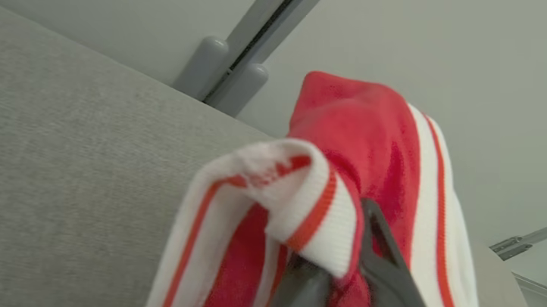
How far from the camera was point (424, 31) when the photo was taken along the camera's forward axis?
0.540 m

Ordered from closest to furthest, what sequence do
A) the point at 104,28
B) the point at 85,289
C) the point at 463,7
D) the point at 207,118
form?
the point at 85,289
the point at 207,118
the point at 463,7
the point at 104,28

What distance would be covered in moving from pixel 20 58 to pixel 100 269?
0.445 ft

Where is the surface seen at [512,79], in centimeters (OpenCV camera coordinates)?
(40.9, -13.3, 58.7)

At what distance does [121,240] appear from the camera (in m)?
0.205

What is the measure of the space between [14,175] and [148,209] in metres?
0.061

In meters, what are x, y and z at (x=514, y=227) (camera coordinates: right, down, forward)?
(0.706, 0.216, 0.974)

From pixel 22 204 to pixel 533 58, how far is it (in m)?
0.673

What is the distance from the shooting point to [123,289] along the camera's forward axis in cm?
18.9

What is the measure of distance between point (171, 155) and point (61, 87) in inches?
2.76

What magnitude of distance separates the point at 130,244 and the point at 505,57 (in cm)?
60.4

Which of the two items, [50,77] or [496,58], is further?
[496,58]

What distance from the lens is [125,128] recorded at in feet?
0.832

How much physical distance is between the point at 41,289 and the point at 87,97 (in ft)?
0.403

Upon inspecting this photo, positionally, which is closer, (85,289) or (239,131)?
(85,289)

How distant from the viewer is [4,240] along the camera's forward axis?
17.7cm

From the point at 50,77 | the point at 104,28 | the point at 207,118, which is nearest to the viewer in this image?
the point at 50,77

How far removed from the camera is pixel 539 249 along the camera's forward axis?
1.070 meters

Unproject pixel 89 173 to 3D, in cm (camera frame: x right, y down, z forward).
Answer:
(-9.6, 1.1, 21.9)

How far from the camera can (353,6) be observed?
527 millimetres

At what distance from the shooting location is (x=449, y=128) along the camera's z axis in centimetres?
68.5

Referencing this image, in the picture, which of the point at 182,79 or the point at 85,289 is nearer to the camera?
the point at 85,289

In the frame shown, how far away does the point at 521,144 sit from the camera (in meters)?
0.709
